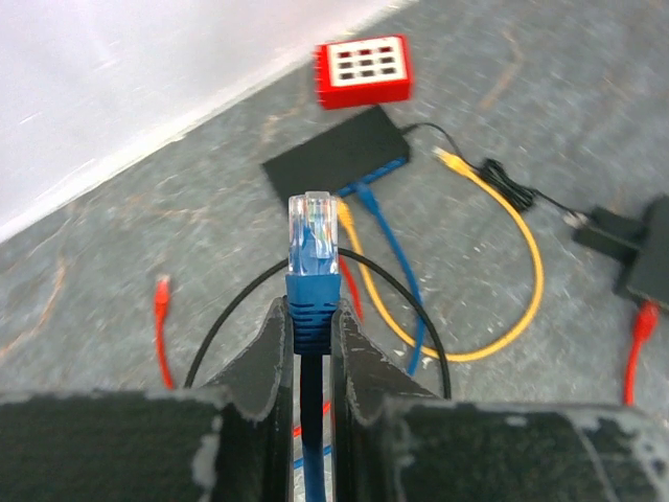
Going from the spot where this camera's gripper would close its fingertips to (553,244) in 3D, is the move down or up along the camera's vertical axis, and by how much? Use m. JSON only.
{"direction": "up", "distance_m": 0.025}

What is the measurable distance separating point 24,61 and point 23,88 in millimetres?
27

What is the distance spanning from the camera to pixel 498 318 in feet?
1.369

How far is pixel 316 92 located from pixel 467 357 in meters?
0.327

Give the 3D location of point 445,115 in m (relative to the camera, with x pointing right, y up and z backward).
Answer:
(0.119, 0.146, -0.491)

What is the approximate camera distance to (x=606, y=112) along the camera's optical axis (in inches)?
18.76

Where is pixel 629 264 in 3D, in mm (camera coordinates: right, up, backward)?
(266, -12, -412)

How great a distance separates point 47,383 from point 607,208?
1.871 ft

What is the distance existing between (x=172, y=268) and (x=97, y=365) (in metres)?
0.117

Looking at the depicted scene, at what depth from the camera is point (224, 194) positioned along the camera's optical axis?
48.2cm

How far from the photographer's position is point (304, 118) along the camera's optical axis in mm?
504

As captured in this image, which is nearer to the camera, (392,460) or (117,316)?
(392,460)

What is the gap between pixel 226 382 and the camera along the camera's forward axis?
8.2 cm

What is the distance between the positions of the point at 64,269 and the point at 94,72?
8.01 inches

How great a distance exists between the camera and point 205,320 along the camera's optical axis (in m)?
0.438

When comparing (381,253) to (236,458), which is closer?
(236,458)

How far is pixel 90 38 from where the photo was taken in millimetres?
382

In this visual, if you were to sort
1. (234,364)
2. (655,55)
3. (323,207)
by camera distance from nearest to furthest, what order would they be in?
(234,364) → (323,207) → (655,55)

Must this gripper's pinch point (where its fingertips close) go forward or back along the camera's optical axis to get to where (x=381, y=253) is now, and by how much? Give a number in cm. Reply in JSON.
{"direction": "forward", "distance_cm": 29.6}

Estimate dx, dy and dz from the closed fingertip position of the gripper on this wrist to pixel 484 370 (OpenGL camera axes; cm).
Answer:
(13.9, -8.7, -25.4)

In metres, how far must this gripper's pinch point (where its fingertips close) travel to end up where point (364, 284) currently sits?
0.289

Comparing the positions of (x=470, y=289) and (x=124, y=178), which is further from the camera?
(x=124, y=178)

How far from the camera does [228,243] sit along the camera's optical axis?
0.463 m

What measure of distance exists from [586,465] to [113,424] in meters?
0.033

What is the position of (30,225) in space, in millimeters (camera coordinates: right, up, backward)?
(-336, 28, -489)

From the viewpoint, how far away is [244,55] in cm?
49.5

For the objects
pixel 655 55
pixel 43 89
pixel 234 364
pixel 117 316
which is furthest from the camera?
pixel 655 55
